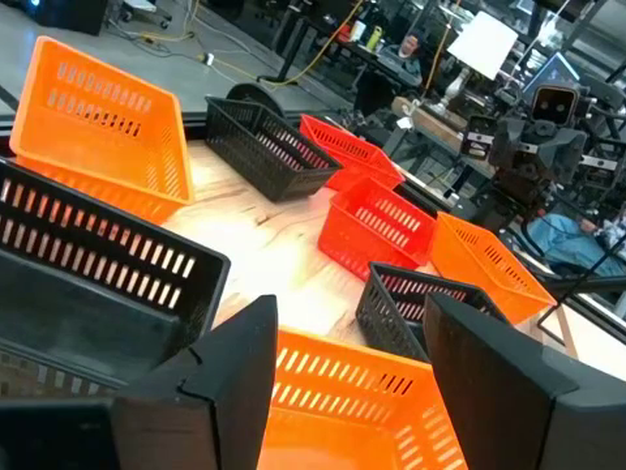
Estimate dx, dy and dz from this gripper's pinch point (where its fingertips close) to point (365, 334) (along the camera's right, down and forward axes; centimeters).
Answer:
(3.5, 6.4, 24.4)

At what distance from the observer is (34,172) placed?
0.243m

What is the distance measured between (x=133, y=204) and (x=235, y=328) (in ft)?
0.775

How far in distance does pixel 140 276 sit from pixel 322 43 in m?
3.541

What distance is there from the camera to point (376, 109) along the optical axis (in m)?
3.419

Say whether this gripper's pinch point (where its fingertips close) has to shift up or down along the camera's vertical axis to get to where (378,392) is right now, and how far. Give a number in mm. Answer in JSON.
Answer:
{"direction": "down", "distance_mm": 83}

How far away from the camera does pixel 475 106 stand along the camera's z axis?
194.9 centimetres

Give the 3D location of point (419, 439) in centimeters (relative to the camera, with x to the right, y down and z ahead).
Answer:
(6.7, 12.9, 26.4)

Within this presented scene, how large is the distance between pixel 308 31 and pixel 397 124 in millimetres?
2064

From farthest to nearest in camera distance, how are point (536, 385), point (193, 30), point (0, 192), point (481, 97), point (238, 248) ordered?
point (193, 30) > point (481, 97) > point (238, 248) > point (0, 192) > point (536, 385)

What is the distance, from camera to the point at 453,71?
195.8 cm

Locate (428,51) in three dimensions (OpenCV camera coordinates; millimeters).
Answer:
(891, -1414, 3262)

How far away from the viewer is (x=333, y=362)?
0.840 ft

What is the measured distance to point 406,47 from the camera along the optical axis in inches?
129.42

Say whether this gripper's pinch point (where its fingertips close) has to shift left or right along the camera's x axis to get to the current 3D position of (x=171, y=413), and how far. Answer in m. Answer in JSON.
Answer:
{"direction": "left", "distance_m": 0.025}

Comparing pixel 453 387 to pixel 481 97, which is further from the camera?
pixel 481 97

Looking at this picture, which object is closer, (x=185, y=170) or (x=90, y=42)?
(x=185, y=170)

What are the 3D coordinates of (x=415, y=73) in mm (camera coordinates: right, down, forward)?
(799, -1256, 3301)

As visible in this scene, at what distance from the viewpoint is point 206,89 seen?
9.764 ft

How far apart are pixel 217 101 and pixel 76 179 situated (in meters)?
0.277

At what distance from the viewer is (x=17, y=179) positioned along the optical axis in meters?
0.239

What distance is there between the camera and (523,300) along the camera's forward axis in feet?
1.650

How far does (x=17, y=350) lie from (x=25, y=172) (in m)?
0.119

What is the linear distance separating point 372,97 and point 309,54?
0.649 meters

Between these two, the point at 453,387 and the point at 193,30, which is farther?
the point at 193,30

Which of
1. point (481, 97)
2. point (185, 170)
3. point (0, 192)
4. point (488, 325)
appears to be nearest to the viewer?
point (488, 325)

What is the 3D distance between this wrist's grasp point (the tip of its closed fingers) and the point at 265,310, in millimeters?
26
